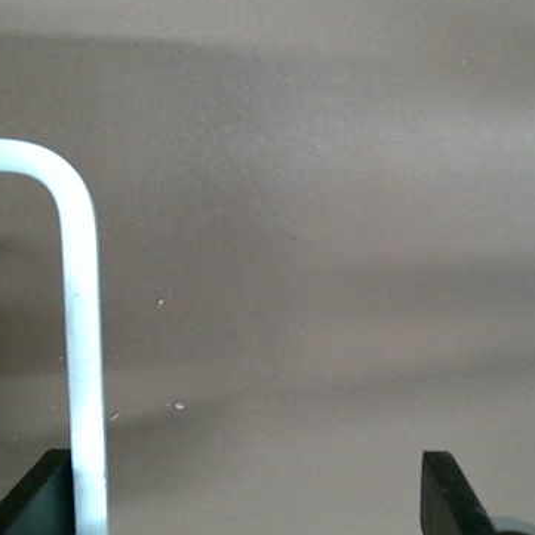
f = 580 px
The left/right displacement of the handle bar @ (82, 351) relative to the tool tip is 3.4 cm left.
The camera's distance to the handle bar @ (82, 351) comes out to 12.3 cm.
